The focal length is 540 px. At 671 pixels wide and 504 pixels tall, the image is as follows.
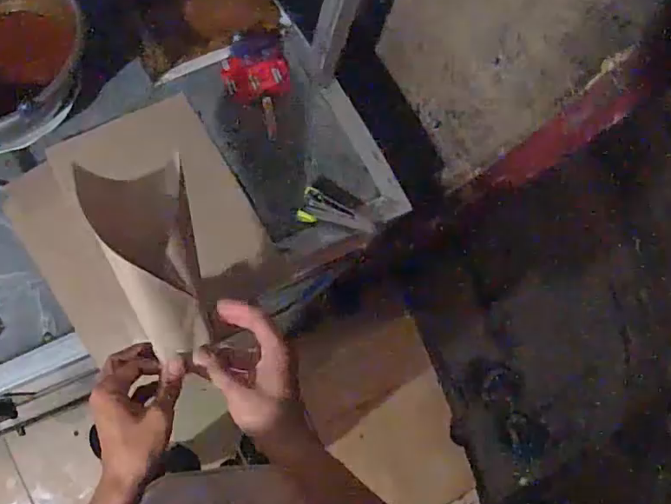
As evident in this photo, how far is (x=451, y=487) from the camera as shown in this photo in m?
1.62

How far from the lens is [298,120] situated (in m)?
0.66

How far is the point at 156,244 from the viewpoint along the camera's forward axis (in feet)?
1.39

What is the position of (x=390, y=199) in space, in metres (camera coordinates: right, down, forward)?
(0.071, -0.065, 0.669)

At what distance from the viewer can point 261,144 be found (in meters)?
0.64

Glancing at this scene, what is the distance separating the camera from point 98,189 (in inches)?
16.10

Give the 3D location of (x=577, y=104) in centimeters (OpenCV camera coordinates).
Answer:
(27.7, -16.1, 53.4)

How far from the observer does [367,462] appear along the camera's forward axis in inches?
59.42

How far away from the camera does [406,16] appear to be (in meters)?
0.70

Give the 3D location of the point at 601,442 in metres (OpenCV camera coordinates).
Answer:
(0.898, 0.547, 1.496)

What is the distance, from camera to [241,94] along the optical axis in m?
0.65

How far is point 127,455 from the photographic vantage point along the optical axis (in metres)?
0.38
